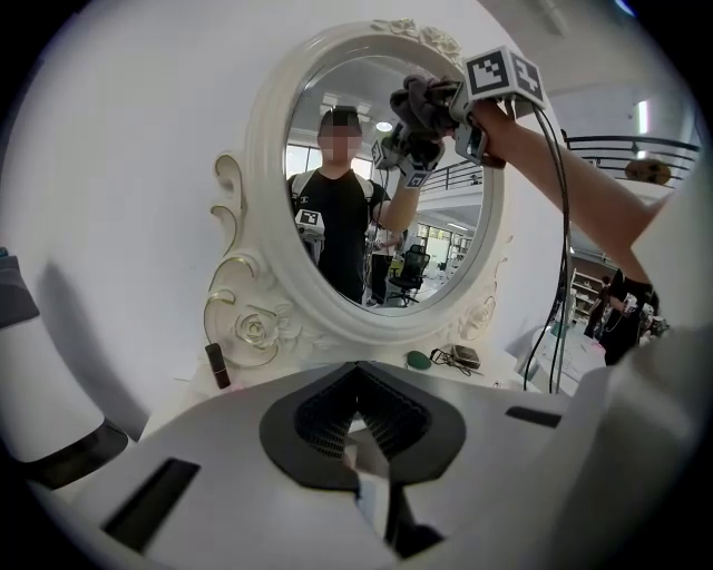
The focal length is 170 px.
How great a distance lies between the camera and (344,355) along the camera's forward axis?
0.30m

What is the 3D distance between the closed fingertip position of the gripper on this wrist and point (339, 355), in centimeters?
20.4

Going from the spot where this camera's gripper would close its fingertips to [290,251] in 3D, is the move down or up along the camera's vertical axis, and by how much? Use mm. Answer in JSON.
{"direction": "up", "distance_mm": 93}

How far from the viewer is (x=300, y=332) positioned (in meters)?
0.25

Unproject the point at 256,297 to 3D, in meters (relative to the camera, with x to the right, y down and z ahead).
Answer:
(-0.138, 0.021, 0.215)

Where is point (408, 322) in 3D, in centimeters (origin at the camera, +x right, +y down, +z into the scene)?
(10.2, 7.8, 31.6)

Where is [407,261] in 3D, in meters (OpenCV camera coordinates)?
(1.118, -0.474, 3.556)

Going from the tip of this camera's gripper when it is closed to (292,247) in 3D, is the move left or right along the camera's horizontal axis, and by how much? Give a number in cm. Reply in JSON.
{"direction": "left", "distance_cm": 8.7}

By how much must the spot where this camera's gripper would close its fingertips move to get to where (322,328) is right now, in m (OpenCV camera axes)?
(-0.061, 0.020, 0.149)

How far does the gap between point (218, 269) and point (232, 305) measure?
5.3 centimetres

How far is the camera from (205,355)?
0.21m

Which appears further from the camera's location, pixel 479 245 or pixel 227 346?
pixel 479 245

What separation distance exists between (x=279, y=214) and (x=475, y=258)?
412 millimetres

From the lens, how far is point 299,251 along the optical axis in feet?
0.68

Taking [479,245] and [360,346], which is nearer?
[360,346]

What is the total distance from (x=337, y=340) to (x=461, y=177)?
5023 millimetres

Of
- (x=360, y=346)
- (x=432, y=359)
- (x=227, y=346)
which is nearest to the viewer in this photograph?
(x=227, y=346)

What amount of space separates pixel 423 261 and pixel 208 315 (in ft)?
12.26

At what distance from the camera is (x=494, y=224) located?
323 millimetres

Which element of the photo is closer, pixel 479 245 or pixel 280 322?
pixel 280 322

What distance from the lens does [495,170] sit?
0.964 feet

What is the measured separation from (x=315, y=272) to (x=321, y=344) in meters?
0.13

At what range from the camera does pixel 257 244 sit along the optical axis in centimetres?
19.2

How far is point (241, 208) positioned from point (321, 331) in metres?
0.21

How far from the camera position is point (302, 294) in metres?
0.22

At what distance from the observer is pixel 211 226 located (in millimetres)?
175

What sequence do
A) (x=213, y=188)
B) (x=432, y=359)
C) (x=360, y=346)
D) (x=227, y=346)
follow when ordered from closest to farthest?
(x=213, y=188) < (x=227, y=346) < (x=360, y=346) < (x=432, y=359)
